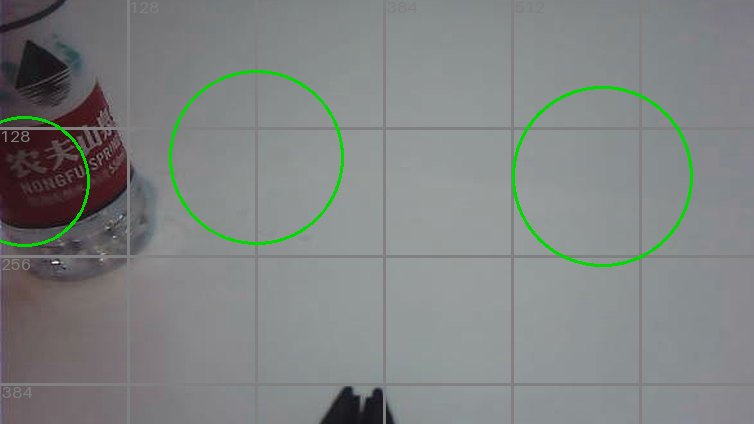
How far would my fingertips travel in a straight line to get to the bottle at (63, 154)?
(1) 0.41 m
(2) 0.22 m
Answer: (2) 0.22 m
